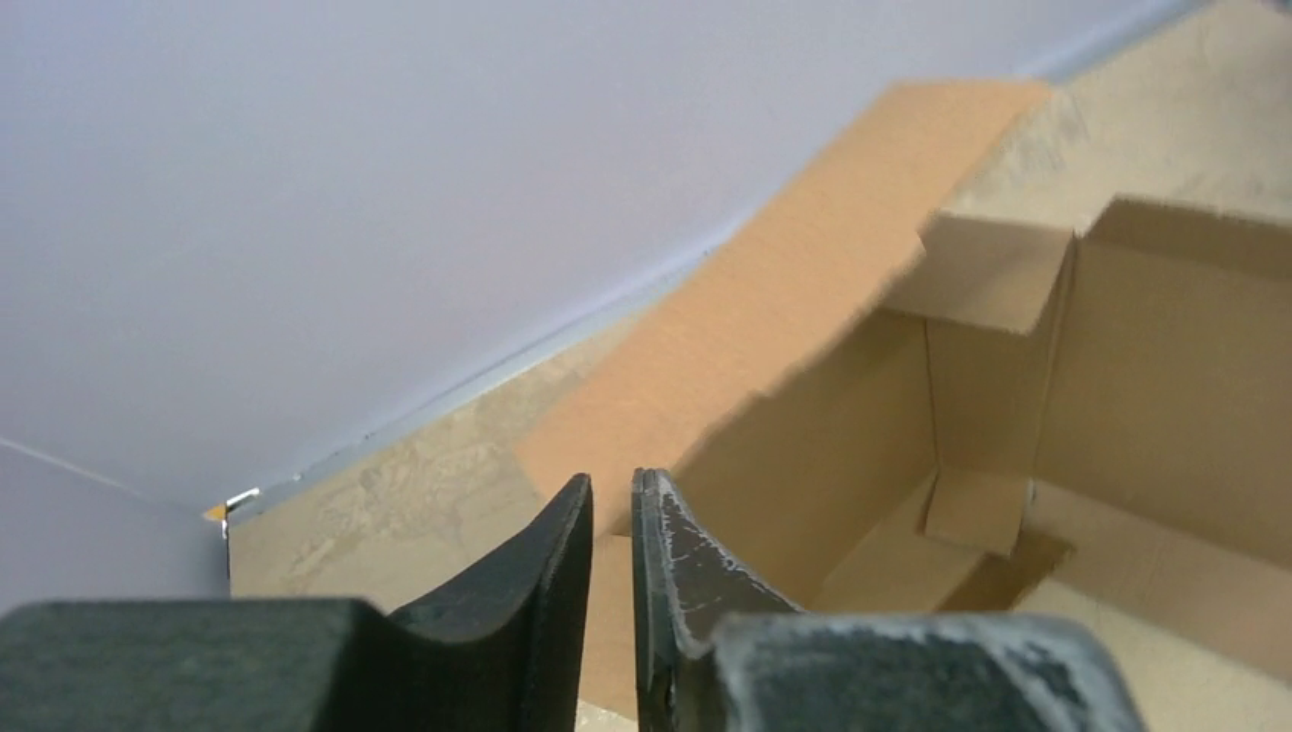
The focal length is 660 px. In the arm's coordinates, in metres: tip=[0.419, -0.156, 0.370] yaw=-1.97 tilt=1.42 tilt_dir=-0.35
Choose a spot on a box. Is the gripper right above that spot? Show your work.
Box: pixel (957, 404)
Spot straight below the gripper: (789, 686)
Gap right in the picture ~ 0.125 m
Gap up in the picture ~ 0.132 m
Picture right, in the arm's axes = (cos(yaw), sin(yaw)) = (cos(-1.97), sin(-1.97)) = (-0.389, -0.921)
Picture up, in the arm's axes = (-sin(yaw), cos(yaw)) = (0.921, -0.389)
Move = gap right * picture right + gap up * picture up = 0.125 * (-0.389, -0.921) + 0.132 * (0.921, -0.389) = (0.073, -0.166) m
Target = tip + move = (0.419, -0.156) + (0.073, -0.166) = (0.492, -0.322) m
Distance to move = sqrt(0.073**2 + (-0.166)**2) = 0.181 m
Lined up (within 0.02 m)? 0.181 >= 0.02, so no
